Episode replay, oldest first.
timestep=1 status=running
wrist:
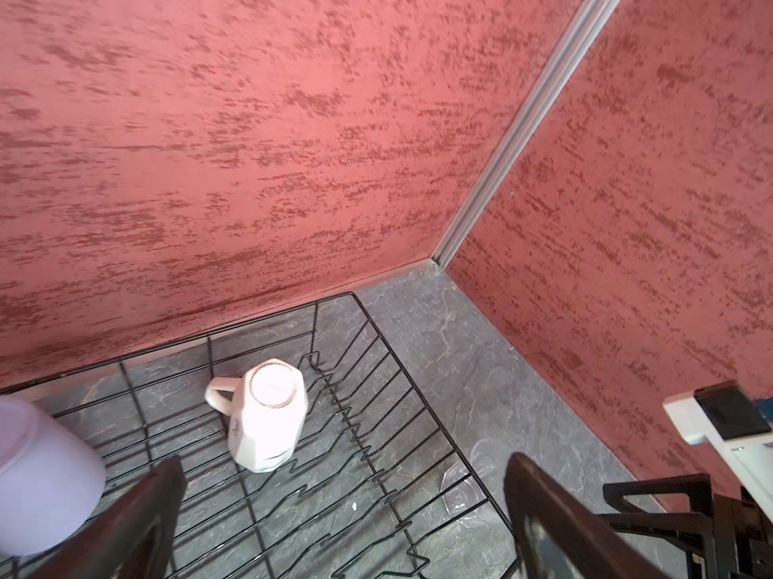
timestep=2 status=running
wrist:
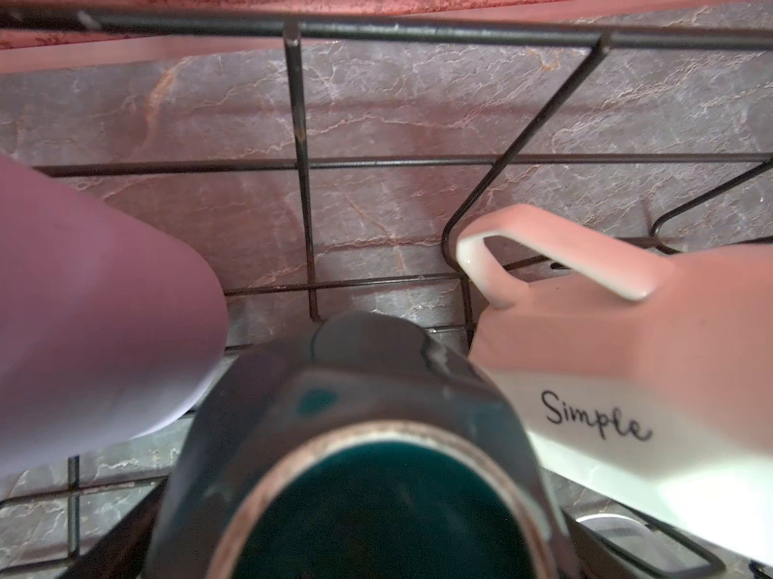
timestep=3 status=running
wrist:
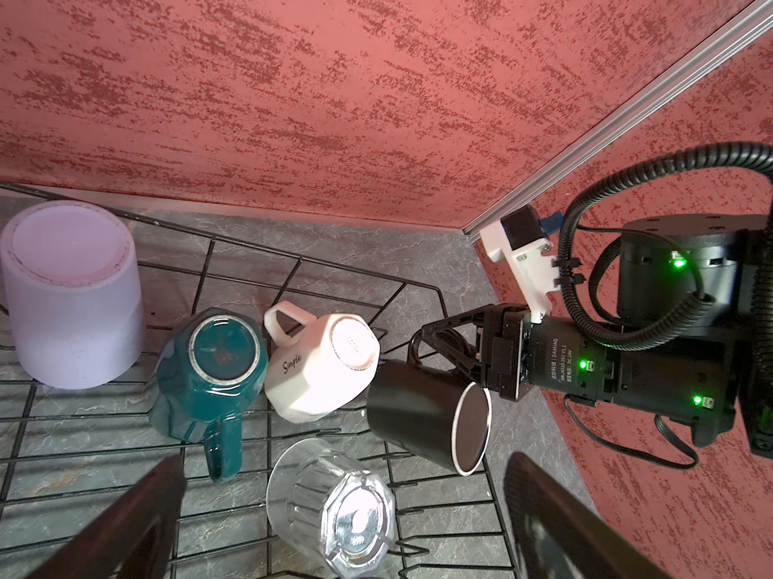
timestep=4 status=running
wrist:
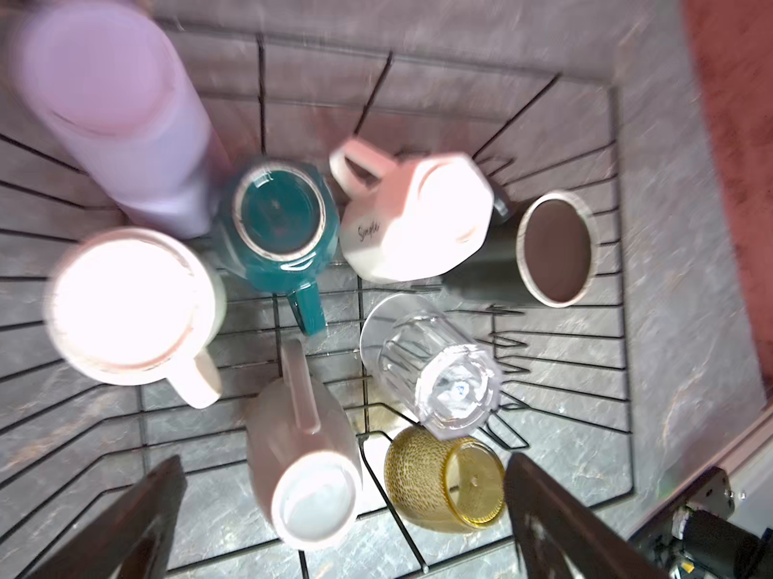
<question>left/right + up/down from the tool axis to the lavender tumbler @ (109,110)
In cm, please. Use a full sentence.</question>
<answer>Lining the jaws up with the lavender tumbler @ (109,110) requires a translation of 9.6 centimetres to the left and 8.9 centimetres up.</answer>
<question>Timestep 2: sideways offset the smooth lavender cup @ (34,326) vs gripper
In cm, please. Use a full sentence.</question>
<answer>The left/right gap between the gripper fingers and the smooth lavender cup @ (34,326) measures 5.6 centimetres to the left.</answer>
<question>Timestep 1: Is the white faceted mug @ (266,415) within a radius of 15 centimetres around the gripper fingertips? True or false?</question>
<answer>false</answer>
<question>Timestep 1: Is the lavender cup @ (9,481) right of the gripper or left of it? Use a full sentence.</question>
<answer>To grasp the lavender cup @ (9,481), the jaws have to slide left.</answer>
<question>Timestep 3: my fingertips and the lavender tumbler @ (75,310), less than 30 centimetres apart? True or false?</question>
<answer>true</answer>
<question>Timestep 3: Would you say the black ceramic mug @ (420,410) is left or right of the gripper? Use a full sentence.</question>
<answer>Compared with the jaws, the black ceramic mug @ (420,410) is off to the right.</answer>
